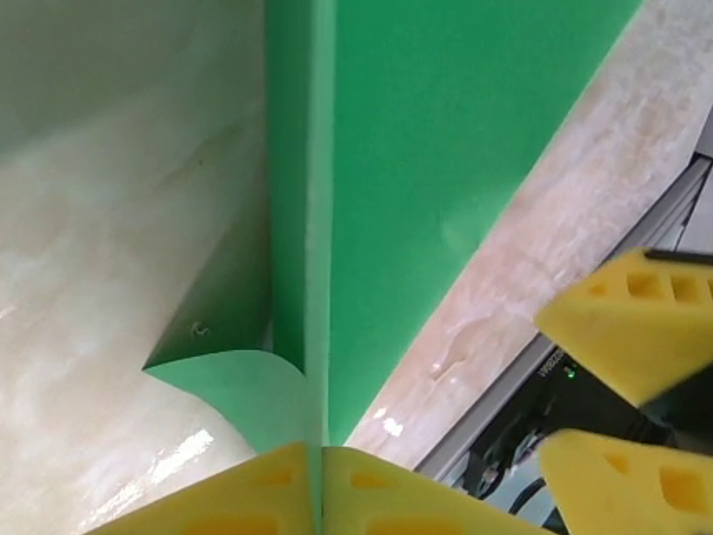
Is the point at [189, 254] at less than 0.3 m from the camera? Answer yes or no.
=> yes
Check which of the point at [642, 310] and the point at [220, 17] is farther from the camera.
=> the point at [642, 310]
Check whether the distance from the camera to the point at [100, 134] is below 0.2 m. Answer yes or no.
=> yes
Does the point at [617, 110] lie farther from the camera than the point at [105, 354]? Answer yes or no.
=> yes
Give the depth of the point at [150, 217] relative to the camera.
=> 0.127 m
